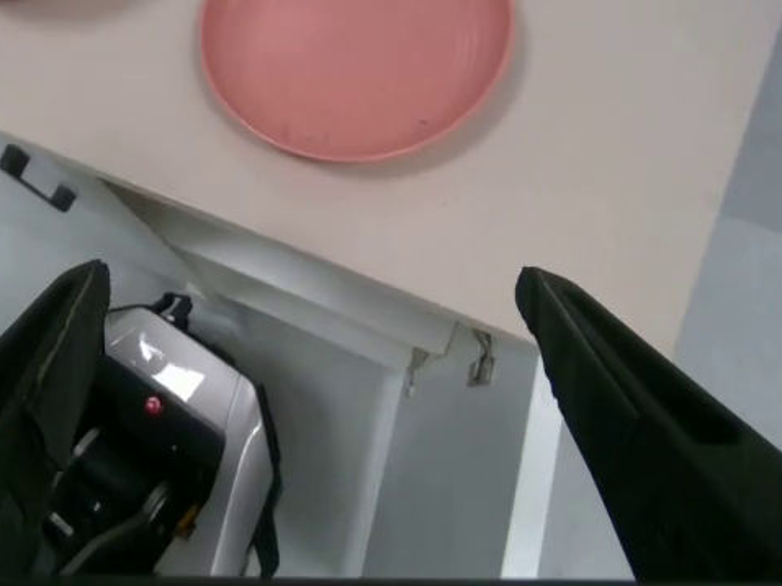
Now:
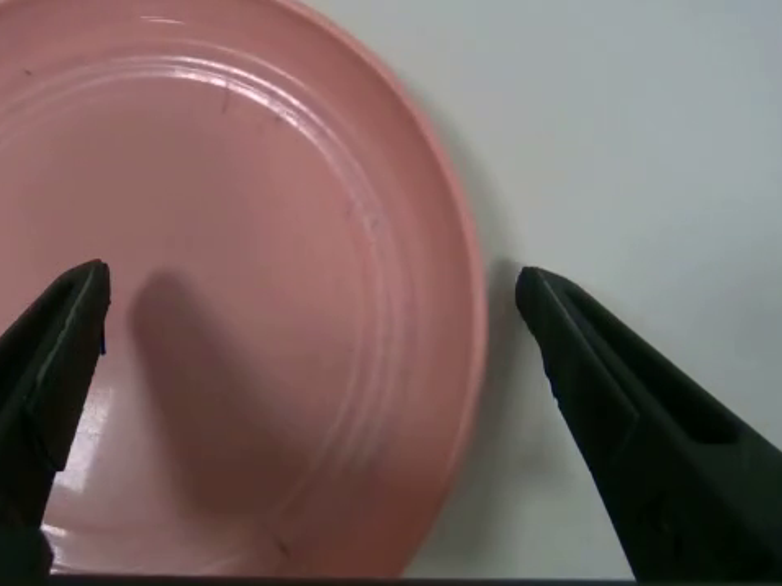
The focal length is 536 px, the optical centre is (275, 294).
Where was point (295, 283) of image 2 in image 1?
[429, 37]
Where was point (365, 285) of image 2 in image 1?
[463, 34]
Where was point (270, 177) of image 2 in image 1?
out of view
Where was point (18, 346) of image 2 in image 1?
on the gripper
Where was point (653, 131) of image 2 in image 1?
out of view
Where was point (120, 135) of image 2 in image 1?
out of view
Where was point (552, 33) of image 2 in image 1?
out of view
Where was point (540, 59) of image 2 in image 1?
out of view
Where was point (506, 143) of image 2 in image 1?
out of view
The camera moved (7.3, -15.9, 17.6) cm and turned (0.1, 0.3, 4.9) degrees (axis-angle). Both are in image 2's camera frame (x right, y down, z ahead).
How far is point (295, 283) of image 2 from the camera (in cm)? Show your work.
Match in image 1: (429, 37)
Lens distortion: small
Corrected for the turn = (429, 37) rotated by (-0.1, -0.3, -4.9) degrees = (403, 26)
Shift in y = 26 - 283 = -257 px
Pixels from centre = 26 - 294 = -268 px
Depth = (focal length · move down - pixels from centre · move ahead) / shift = (536 · (-15.9) - (-268) · 17.6) / (-257) = (-8522.4 - (-4716.8)) / (-257) = -3805.6 / (-257) = 14.8 cm
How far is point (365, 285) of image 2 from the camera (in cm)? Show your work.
Match in image 1: (463, 34)
Lens distortion: small
Corrected for the turn = (463, 34) rotated by (-0.1, -0.3, -4.9) degrees = (437, 21)
Shift in y = 21 - 285 = -264 px
Pixels from centre = 21 - 294 = -273 px
Depth = (focal length · move down - pixels from centre · move ahead) / shift = (536 · (-15.9) - (-273) · 17.6) / (-264) = (-8522.4 - (-4804.8)) / (-264) = -3717.6 / (-264) = 14.1 cm
